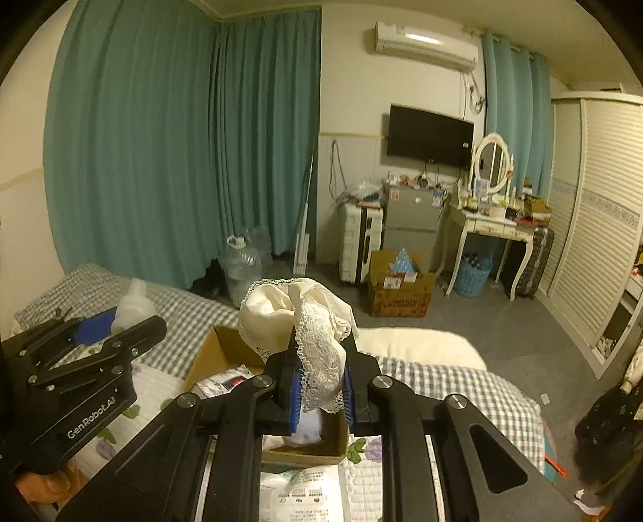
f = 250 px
Give me the depth of the spot at [254, 115]. Report lengths in metres. 1.77 m.
distance camera the spot at [297, 471]
Report lengths in metres. 0.24 m.
If you stretched a string from the spot at [458, 274] straight to the spot at [374, 326], how long would it be in metres? 0.87 m.
What distance is the spot at [437, 143] from the camera at in metres? 1.64 m.
